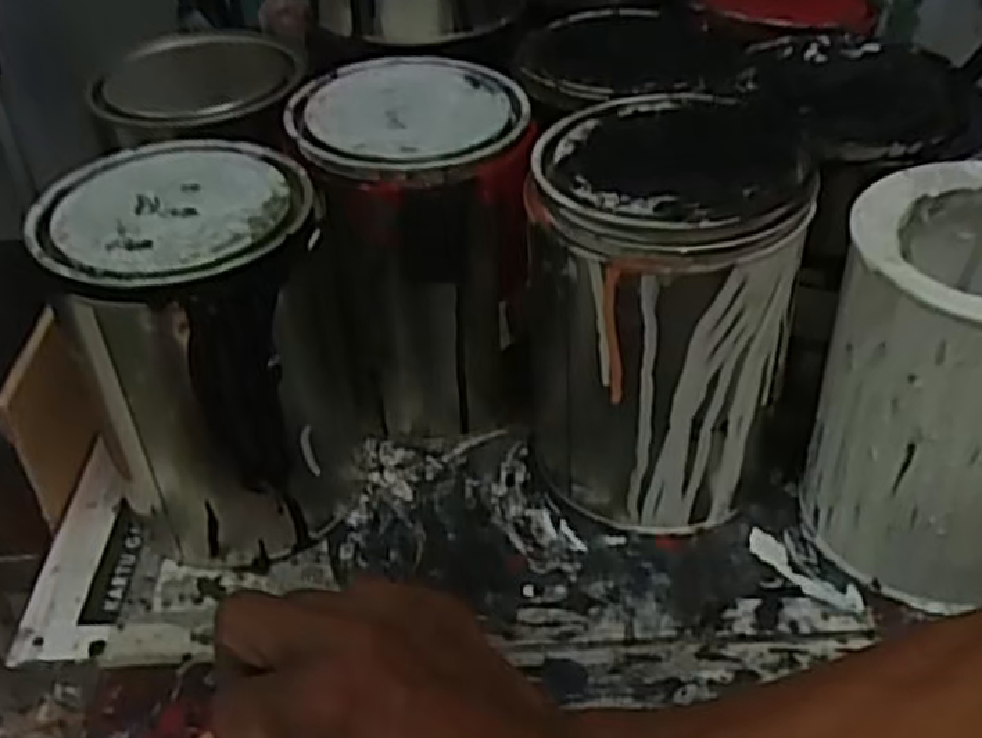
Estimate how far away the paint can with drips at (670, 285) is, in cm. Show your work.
Endpoints: (704, 92), (614, 526)
True span ≈ 18.8 cm
Span in the image = √((704 − 614)² + (526 − 92)²) = 443 px
Focal length ≈ 1020 px
Distance = focal length × true span ÷ span in the image = 1020 × 18.8 ÷ 443 = 43.3 cm
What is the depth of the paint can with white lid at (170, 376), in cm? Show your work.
Endpoints: (190, 138), (190, 560)
True span ≈ 17.9 cm
Span in the image = 560 − 138 = 422 px
Distance = focal length × true span ÷ span in the image = 1020 × 17.9 ÷ 422 = 43.3 cm
